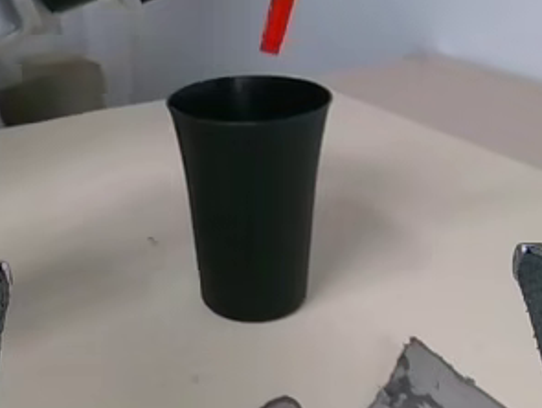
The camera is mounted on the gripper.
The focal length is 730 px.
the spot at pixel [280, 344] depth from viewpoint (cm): 36.5
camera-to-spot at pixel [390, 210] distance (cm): 50.1
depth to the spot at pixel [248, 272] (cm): 36.4
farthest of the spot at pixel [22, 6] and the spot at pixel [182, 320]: spot at pixel [182, 320]
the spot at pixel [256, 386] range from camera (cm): 33.6
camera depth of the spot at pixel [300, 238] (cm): 37.1
